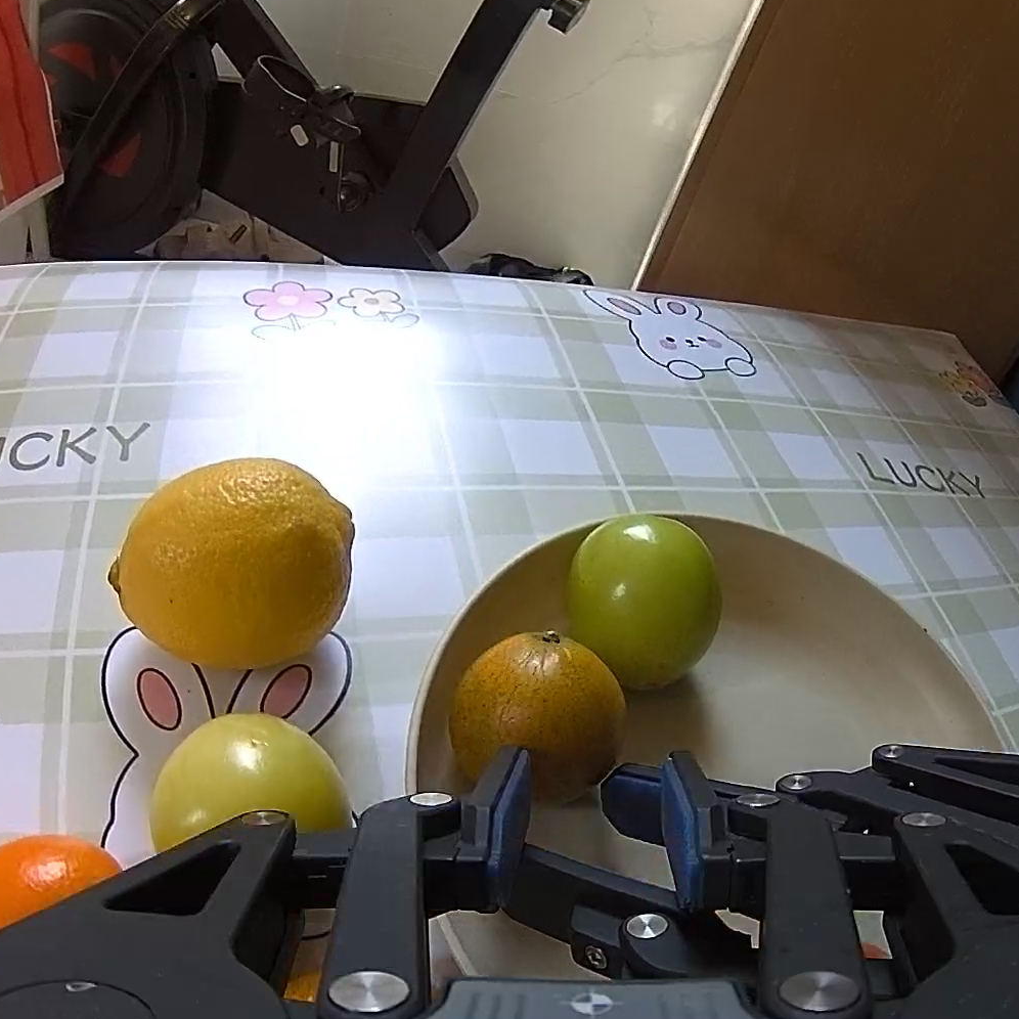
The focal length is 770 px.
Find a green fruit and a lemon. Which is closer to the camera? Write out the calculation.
Green fruit: at (646, 593), depth: about 20.5 cm
Lemon: at (230, 571), depth: about 16.2 cm
Compare the depths: 16.2 < 20.5
Answer: lemon
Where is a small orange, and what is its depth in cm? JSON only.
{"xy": [26, 876], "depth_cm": 11.5}
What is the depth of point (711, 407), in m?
0.347
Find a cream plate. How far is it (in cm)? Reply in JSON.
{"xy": [815, 672], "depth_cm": 25.3}
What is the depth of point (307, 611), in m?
0.177
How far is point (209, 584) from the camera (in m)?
0.162
